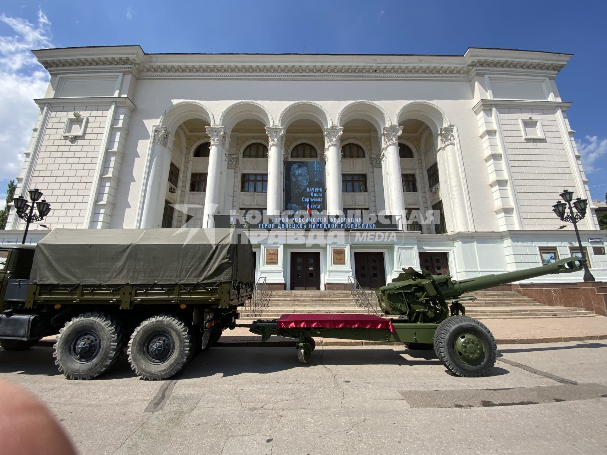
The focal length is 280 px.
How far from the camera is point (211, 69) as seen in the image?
68.3 ft

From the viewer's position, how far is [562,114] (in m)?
19.7

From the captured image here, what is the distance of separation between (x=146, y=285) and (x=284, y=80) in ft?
64.9

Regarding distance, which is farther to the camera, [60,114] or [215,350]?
[60,114]

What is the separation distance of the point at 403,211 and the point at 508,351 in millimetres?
12158

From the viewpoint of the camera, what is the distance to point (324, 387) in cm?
463

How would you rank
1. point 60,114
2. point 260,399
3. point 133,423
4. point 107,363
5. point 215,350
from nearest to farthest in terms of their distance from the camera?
1. point 133,423
2. point 260,399
3. point 107,363
4. point 215,350
5. point 60,114

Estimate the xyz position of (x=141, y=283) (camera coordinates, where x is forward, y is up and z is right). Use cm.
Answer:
(553, -112, -323)

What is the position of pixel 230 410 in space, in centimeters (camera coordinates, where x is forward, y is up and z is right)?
(385, -254, -101)

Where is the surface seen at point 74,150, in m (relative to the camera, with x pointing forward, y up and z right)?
(18.56, 5.14, -15.32)

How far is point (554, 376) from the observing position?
5.12 m

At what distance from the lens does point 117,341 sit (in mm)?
5285

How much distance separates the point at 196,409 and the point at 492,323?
10.8 m

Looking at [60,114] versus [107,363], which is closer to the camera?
[107,363]

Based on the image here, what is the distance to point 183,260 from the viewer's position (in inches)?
223

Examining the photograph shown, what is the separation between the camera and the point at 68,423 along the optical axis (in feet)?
11.6

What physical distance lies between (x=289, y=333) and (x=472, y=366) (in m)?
3.53

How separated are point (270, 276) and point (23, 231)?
14904 mm

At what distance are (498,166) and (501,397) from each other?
1864 centimetres

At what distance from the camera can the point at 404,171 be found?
24469mm

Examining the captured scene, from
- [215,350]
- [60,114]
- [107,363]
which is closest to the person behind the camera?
[107,363]

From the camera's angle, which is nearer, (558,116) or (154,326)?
(154,326)

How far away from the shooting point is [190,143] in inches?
969
